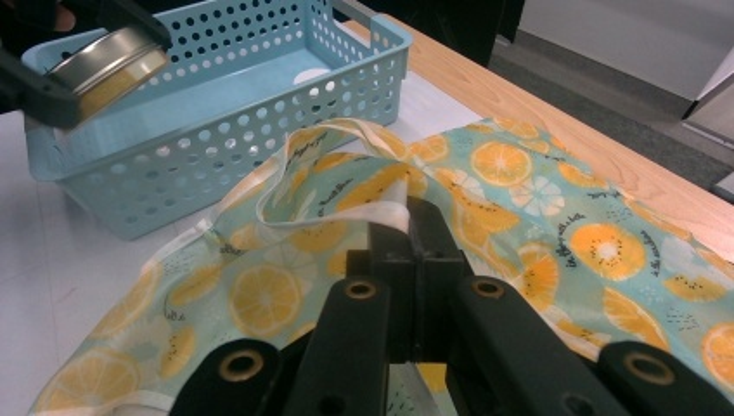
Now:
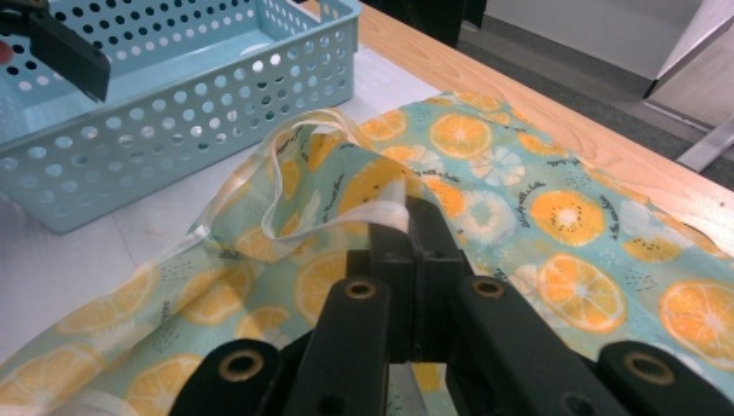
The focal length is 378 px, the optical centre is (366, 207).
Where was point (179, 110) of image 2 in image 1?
[241, 131]
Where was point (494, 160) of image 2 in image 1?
[534, 190]
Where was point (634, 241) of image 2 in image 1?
[676, 279]
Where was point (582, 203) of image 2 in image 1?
[622, 237]
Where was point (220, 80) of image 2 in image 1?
[279, 105]
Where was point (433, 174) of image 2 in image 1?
[474, 200]
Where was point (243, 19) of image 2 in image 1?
[292, 40]
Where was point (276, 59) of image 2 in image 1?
[331, 86]
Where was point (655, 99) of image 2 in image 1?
[694, 120]
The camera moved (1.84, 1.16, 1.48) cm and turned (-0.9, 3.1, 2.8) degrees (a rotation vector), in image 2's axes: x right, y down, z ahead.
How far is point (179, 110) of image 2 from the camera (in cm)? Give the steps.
Same point in image 1: (241, 131)
Lens distortion: small
With the camera's turn undone = (241, 131) rotated by (0.9, -3.1, -2.8) degrees = (214, 130)
Parallax in x = 214 - 179 = 35 px
Pixels from centre = 214 - 366 = -152 px
Depth = (focal length * move right - pixels from centre * move ahead) / parallax = (378 * 1.84 - (-152) * 1.48) / 35 = (695.52 - (-224.96)) / 35 = 920.48 / 35 = 26.3 cm
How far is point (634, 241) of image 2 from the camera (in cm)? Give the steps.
Same point in image 1: (676, 279)
Lens distortion: small
With the camera's turn undone = (676, 279) rotated by (0.9, -3.1, -2.8) degrees = (645, 256)
Parallax in y = 256 - 241 = 15 px
Pixels from centre = 256 - 207 = 49 px
Depth = (focal length * move down - pixels from centre * move ahead) / parallax = (378 * 1.16 - 49 * 1.48) / 15 = (438.48 - 72.52) / 15 = 365.96 / 15 = 24.4 cm
